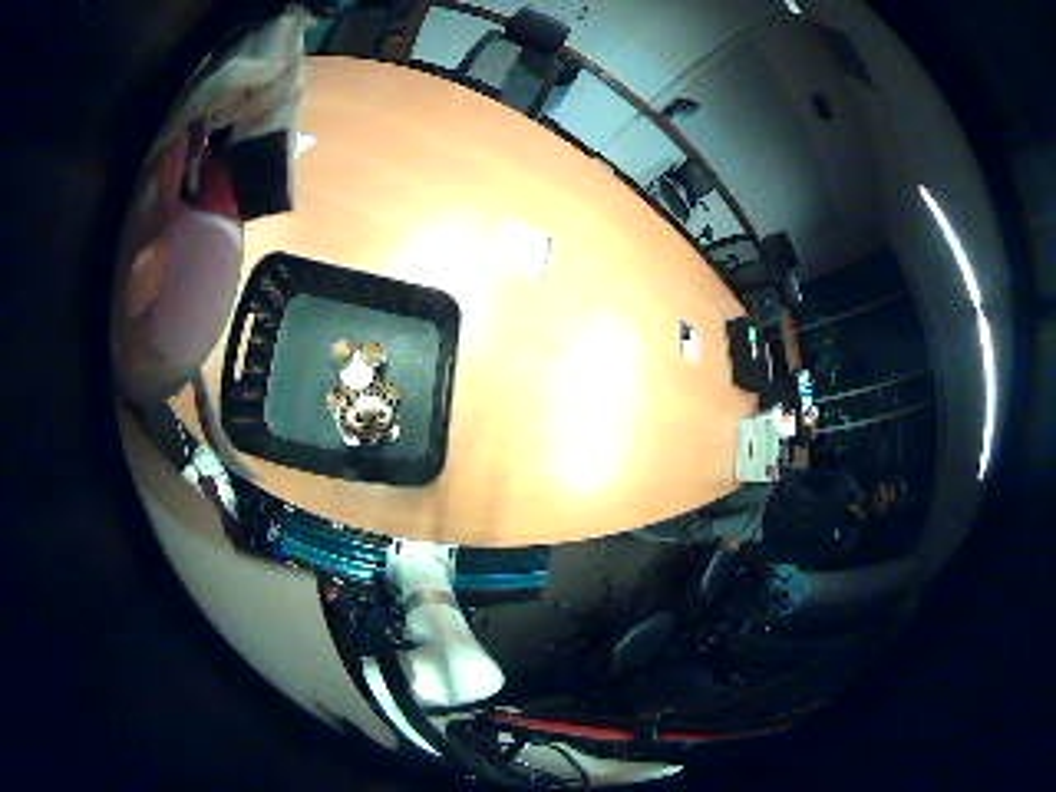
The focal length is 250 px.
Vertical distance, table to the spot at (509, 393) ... 0 inches
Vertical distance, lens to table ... 20 inches
